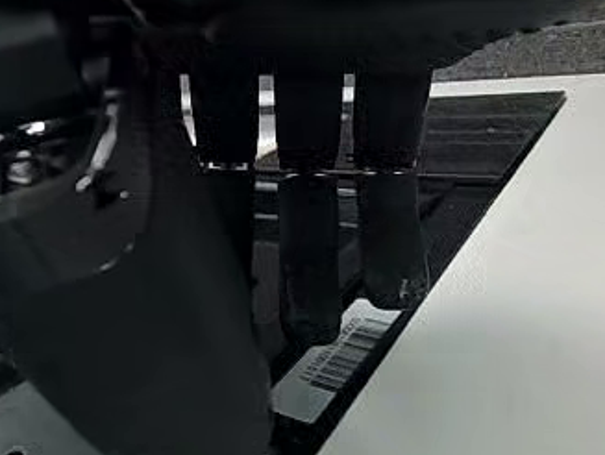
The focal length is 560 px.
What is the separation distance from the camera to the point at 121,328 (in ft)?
0.22

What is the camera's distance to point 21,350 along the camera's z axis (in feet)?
0.21

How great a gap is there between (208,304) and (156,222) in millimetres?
15

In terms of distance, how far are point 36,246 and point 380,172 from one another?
0.09 meters

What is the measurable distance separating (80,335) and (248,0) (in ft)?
0.14

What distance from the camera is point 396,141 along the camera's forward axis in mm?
127

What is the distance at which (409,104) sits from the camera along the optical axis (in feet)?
0.39

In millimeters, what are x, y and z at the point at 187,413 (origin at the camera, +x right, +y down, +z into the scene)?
(-17, 27, 78)

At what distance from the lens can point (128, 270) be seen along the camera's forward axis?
0.209 ft

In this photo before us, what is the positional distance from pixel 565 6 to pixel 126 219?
2.07 inches

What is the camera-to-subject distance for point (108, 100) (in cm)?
5.9

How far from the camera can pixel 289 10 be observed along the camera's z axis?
62mm

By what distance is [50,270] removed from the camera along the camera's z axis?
5.8cm

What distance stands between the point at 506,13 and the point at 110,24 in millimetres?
44

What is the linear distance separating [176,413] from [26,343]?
0.93 inches

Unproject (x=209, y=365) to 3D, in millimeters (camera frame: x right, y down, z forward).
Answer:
(-13, 19, 77)

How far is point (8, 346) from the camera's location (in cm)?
6.5

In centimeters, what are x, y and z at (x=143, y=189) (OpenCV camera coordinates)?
(-1.8, -0.4, 6.3)
